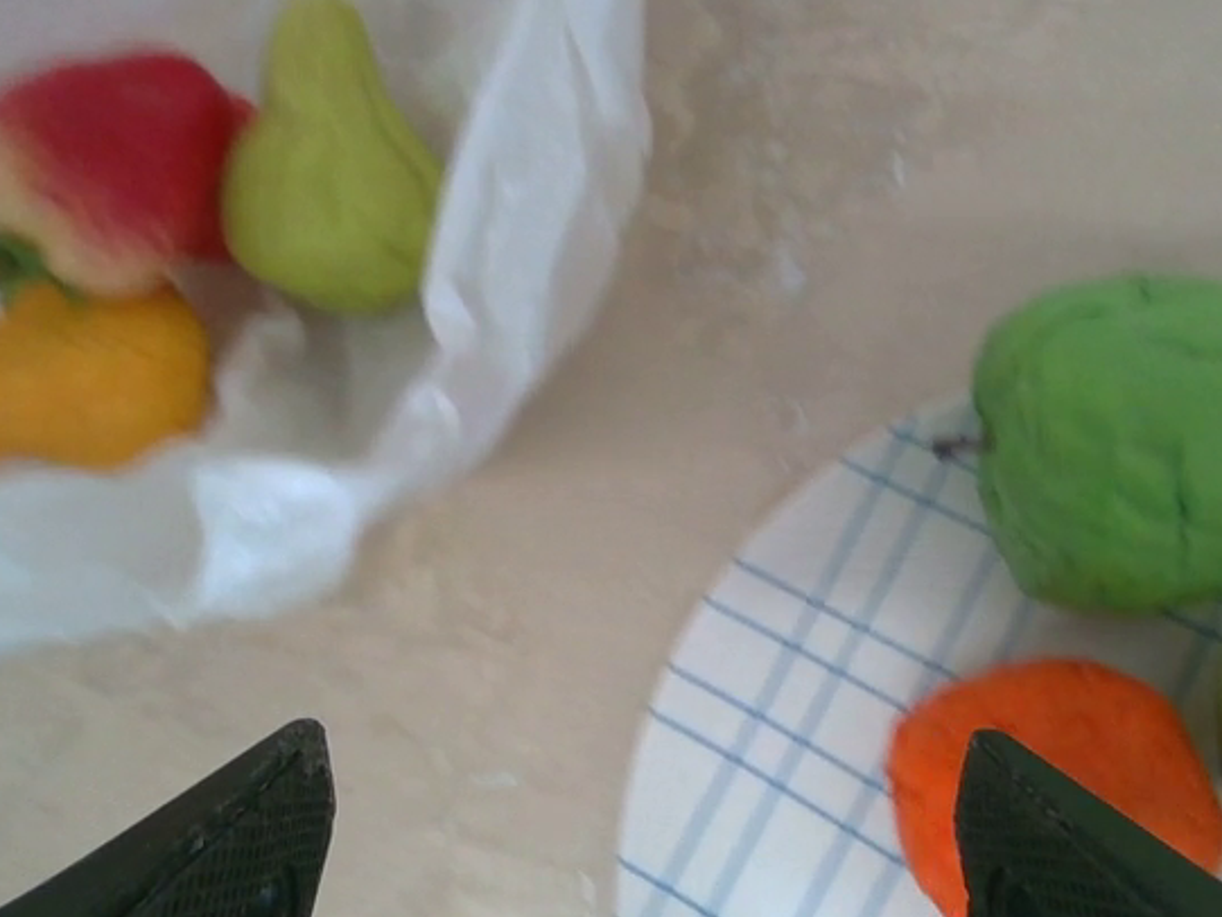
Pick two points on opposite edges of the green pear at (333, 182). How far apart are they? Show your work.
True size ≈ 8.1 cm
Opposite edges: (307, 303), (366, 30)
Size in pixels = √((366 - 307)² + (303 - 30)²) = 279 px
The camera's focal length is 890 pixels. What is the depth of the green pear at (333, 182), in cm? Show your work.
Distance from the camera = focal length · true size / size in pixels = 890 · 8.1 / 279 = 25.8 cm
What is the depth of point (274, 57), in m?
0.25
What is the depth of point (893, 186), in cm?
25.4
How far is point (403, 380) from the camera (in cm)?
29.4
